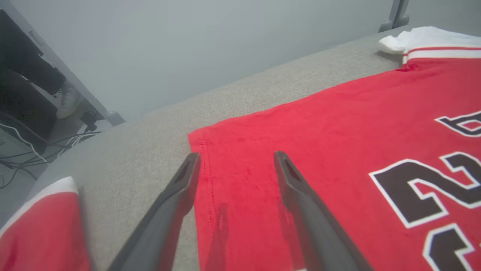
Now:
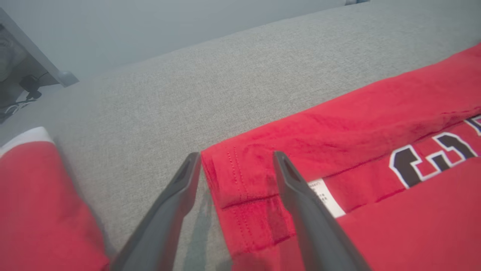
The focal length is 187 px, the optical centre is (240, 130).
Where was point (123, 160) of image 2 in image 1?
[129, 215]
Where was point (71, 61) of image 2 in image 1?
[117, 102]
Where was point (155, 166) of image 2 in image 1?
hidden
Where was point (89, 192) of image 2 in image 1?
[96, 246]
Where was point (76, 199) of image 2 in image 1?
[81, 255]
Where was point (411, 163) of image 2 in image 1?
[454, 250]
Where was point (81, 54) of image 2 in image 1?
[125, 96]
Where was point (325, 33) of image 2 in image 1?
[348, 71]
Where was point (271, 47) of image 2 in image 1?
[286, 91]
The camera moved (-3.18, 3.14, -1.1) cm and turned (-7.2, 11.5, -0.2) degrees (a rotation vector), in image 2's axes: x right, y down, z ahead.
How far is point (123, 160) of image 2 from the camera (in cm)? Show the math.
In image 1: (129, 215)
Lens distortion: small
Without the rotation = (129, 215) rotated by (7.2, -11.5, 0.2) degrees = (78, 198)
Shift in x = 78 - 123 = -45 px
Pixels from centre = 78 - 240 = -162 px
Depth = (focal length × move right - pixels from centre × move ahead) / shift = (187 × (-3.18) - (-162) × (-1.1)) / (-45) = (-594.66 - 178.2) / (-45) = -772.86 / (-45) = 17.2 cm
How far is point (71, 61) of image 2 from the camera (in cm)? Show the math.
In image 1: (117, 102)
Lens distortion: too large to triangulate
Estimated depth ≈ 46.3 cm
